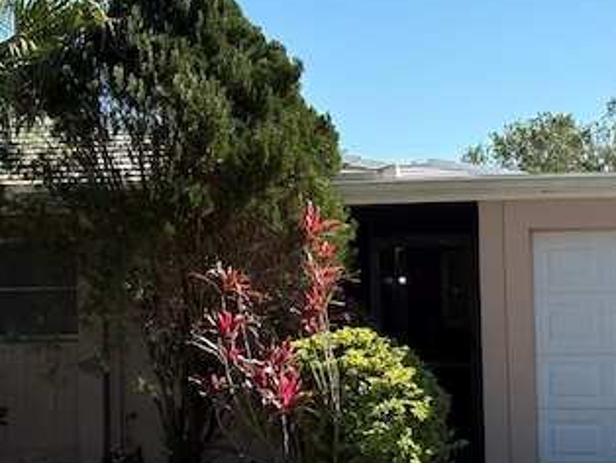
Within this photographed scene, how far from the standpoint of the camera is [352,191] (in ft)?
31.3

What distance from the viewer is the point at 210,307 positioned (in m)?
8.35

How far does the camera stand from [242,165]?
803cm

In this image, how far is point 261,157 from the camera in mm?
8036

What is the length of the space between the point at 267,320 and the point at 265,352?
1.48ft

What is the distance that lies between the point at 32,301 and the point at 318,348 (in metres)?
3.82

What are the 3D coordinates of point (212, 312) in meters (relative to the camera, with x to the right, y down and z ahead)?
(-0.76, 0.65, 8.24)

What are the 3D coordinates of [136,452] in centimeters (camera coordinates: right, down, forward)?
(-156, 201, 939)

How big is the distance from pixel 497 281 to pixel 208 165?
310 centimetres

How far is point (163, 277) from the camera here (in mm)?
8389

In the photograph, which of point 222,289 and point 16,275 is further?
point 16,275

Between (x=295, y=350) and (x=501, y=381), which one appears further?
(x=501, y=381)

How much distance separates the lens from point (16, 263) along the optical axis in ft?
34.8

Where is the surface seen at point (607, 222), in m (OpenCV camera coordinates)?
(2.74, -0.08, 9.50)

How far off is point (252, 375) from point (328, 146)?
215 centimetres

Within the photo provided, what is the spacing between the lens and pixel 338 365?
7998mm

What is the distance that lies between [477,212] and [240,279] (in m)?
2.87

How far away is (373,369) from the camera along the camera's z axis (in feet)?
26.4

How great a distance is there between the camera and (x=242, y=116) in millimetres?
8386

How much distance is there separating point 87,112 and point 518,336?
171 inches

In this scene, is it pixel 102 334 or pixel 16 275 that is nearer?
pixel 102 334
